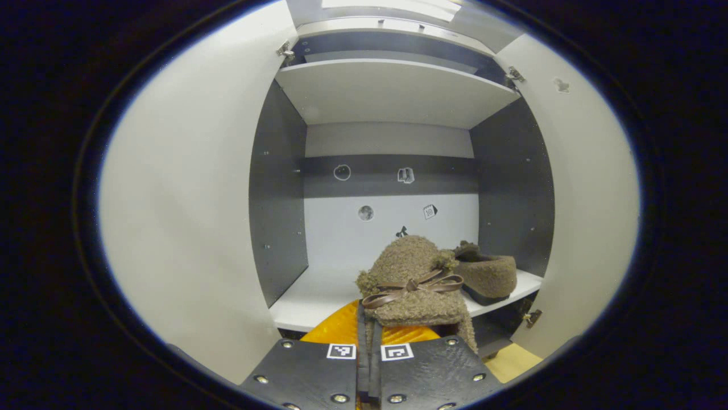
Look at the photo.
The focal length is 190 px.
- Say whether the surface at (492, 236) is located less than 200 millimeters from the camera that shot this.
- No
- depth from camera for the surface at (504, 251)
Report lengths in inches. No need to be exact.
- 13 inches
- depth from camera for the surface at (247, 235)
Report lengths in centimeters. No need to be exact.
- 19 centimeters
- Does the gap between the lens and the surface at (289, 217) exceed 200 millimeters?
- Yes
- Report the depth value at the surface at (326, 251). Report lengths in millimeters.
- 490 millimeters
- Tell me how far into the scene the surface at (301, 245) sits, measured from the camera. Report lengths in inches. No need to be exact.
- 17 inches
